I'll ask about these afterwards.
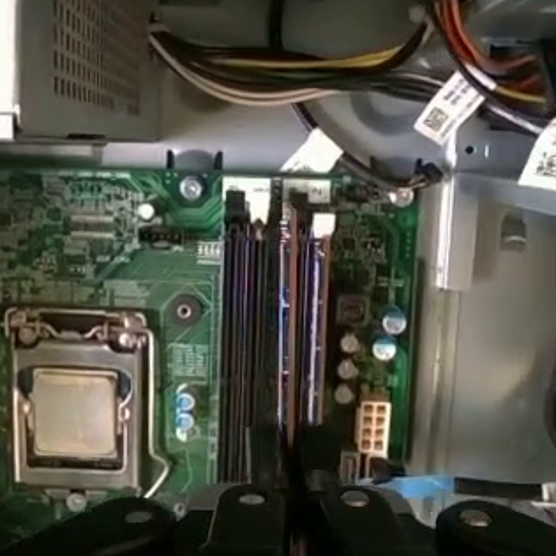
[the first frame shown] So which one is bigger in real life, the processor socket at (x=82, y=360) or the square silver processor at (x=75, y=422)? processor socket
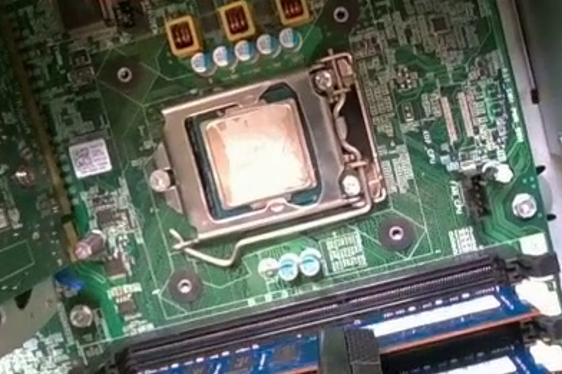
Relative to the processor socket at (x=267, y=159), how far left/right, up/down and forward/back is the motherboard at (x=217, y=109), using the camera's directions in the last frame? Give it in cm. left by 1.6; up by 1.6; back by 0.0
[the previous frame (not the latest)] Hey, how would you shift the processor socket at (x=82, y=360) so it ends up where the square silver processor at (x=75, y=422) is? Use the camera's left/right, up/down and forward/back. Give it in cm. left by 0.3; down by 2.2; forward by 0.2
